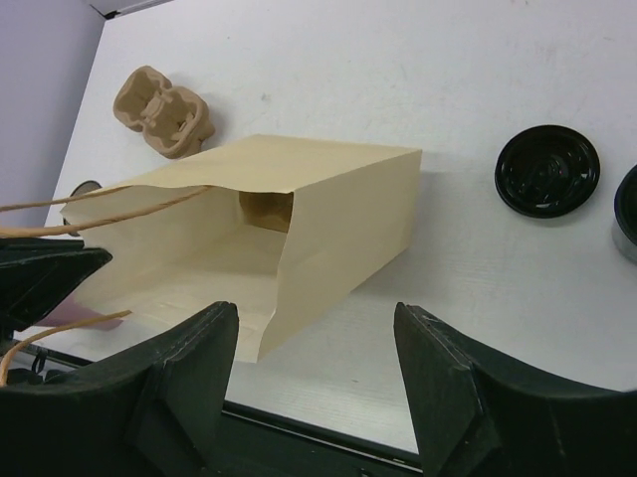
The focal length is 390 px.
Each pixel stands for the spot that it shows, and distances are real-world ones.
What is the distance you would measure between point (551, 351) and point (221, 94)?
1.911 feet

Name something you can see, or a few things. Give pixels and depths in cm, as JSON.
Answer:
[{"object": "coffee", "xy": [546, 169], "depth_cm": 38.5}, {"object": "counter", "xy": [478, 60], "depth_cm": 46.8}]

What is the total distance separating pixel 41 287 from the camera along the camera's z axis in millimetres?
296

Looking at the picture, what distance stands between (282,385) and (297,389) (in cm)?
2.1

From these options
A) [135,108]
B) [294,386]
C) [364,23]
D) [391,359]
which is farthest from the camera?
[135,108]

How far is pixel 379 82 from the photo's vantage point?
52.0 centimetres

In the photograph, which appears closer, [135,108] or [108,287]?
[108,287]

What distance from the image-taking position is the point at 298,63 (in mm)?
590

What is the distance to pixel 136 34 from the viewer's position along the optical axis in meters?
0.803

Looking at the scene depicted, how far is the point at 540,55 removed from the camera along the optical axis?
17.19 inches

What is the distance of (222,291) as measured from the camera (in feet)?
1.149

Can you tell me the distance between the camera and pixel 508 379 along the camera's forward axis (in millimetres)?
68

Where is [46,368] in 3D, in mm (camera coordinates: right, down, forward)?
(-467, 227, 669)

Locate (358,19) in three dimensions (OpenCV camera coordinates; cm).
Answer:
(6.1, -31.5, 56.1)

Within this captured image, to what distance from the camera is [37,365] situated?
0.674m

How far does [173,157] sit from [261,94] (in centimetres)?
16.5

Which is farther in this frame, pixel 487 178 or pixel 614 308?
pixel 487 178

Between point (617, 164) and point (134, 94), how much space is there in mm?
692
